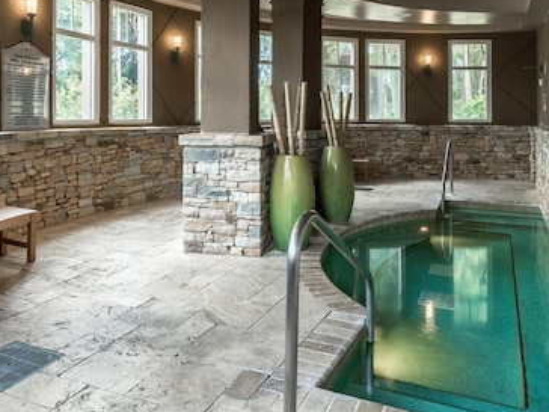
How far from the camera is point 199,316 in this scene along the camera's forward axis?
3392mm

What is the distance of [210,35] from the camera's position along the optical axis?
4.96 m

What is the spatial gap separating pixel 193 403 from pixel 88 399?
46cm

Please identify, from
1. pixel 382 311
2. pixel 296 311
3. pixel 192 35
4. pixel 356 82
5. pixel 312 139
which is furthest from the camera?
pixel 356 82

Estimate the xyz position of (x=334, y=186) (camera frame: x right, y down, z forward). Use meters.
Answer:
(0.62, -0.21, 5.94)

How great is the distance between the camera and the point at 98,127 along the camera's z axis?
7141 mm

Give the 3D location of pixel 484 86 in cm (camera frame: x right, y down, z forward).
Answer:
(411, -235, 1118)

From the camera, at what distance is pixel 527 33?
10885 millimetres

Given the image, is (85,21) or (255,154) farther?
(85,21)

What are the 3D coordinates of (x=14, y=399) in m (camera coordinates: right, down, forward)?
(-1.11, 0.82, 2.35)

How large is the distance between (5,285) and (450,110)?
948 cm

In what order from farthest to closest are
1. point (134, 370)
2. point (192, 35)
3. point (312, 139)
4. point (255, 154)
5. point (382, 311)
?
1. point (192, 35)
2. point (312, 139)
3. point (255, 154)
4. point (382, 311)
5. point (134, 370)

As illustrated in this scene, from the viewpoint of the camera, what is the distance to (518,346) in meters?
3.40

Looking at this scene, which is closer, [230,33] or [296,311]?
[296,311]

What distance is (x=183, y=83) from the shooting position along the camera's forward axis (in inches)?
339

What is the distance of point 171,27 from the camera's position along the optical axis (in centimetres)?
833

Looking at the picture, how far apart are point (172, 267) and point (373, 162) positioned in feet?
23.9

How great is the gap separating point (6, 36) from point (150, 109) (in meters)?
2.68

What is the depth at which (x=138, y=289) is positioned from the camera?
12.8ft

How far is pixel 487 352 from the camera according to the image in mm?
3297

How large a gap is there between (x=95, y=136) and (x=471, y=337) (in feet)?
16.6

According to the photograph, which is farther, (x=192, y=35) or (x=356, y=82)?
(x=356, y=82)

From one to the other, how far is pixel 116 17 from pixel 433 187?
5.73 metres
